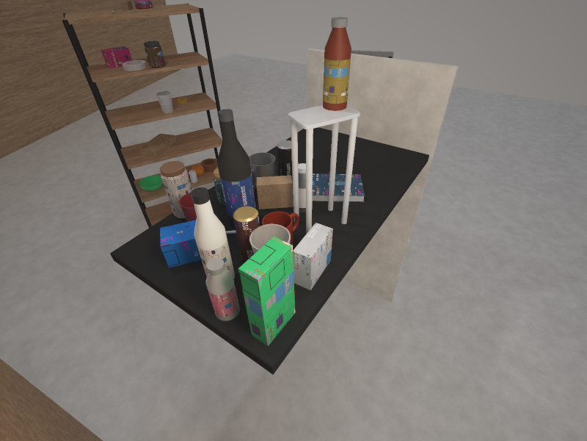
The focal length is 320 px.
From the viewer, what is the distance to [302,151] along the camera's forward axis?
1165 millimetres

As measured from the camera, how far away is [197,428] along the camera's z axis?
1.227 m

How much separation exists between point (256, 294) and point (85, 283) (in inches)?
68.95

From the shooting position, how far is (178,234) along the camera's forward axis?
719 millimetres

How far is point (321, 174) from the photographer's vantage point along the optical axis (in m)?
0.994

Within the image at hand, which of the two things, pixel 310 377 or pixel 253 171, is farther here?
pixel 310 377

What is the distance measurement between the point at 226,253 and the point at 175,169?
0.289 metres

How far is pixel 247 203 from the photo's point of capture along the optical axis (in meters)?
0.786

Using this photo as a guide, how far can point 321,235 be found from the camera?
66.0 centimetres

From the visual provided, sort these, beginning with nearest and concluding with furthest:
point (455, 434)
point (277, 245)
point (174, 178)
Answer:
point (277, 245)
point (174, 178)
point (455, 434)

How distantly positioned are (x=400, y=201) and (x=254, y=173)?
668 millimetres

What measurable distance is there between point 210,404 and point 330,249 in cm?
99.5

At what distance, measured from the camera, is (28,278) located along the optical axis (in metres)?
1.845

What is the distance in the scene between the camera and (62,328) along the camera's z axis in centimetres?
158.4

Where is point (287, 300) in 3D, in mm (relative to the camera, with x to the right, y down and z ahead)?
(-11, 147, 577)

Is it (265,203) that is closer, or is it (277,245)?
(277,245)

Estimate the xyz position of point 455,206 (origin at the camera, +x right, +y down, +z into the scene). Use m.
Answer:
(1.157, -0.097, 2.260)
